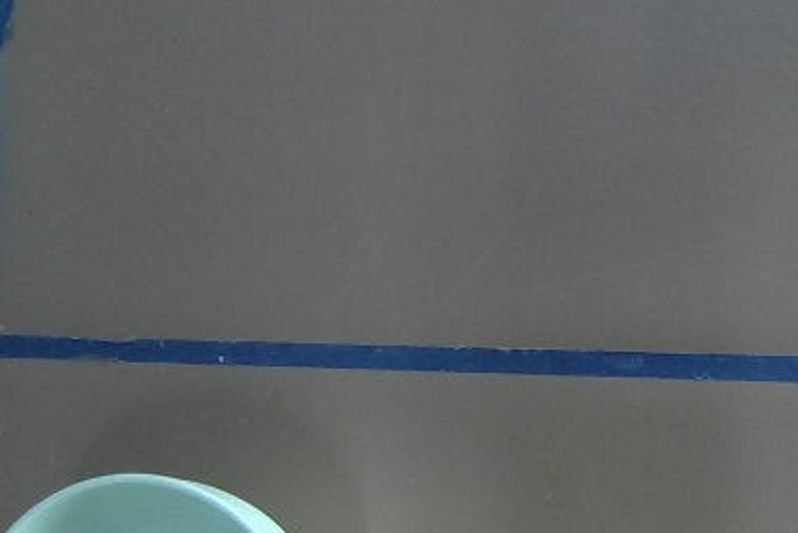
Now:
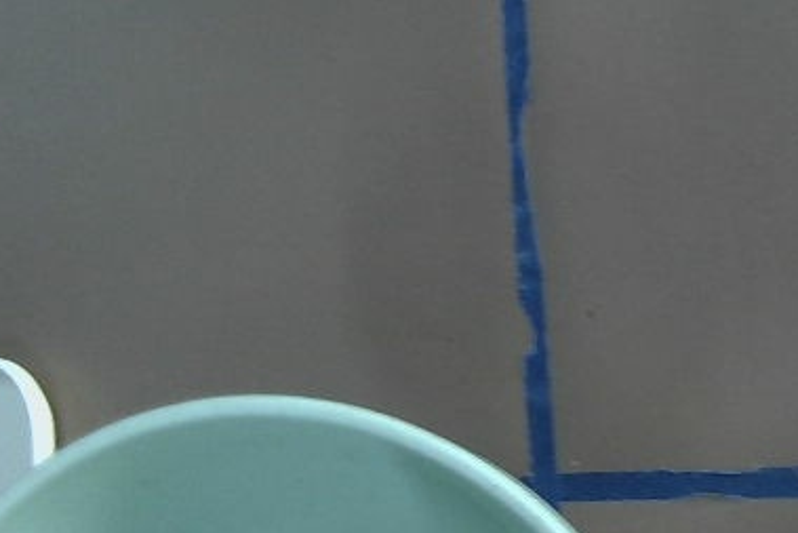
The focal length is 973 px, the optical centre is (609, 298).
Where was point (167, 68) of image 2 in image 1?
out of view
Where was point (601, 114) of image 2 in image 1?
[60, 57]
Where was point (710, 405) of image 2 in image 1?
[107, 289]
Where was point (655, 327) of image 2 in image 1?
[76, 226]
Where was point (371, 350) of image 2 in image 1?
out of view
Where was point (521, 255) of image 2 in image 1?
out of view
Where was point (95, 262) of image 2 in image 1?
out of view
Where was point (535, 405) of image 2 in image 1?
out of view
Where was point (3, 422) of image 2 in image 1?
out of view
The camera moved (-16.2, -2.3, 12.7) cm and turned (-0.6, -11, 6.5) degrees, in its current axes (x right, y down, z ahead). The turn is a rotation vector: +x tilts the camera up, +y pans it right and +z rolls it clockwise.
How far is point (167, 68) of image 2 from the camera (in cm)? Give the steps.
Same point in image 1: out of view, so can't triangulate
Depth by eye ≈ 40.0 cm
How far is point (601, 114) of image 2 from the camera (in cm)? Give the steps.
Same point in image 1: (60, 57)
Lens distortion: small
With the camera's turn undone = (60, 57) rotated by (0.6, 11, -6.5) degrees = (262, 115)
Shift in x = 262 - 601 = -339 px
Pixels from centre = 262 - 609 = -347 px
Depth = (focal length * move right - pixels from centre * move ahead) / shift = (973 * (-16.2) - (-347) * 12.7) / (-339) = (-15762.6 - (-4406.9)) / (-339) = -11355.7 / (-339) = 33.5 cm
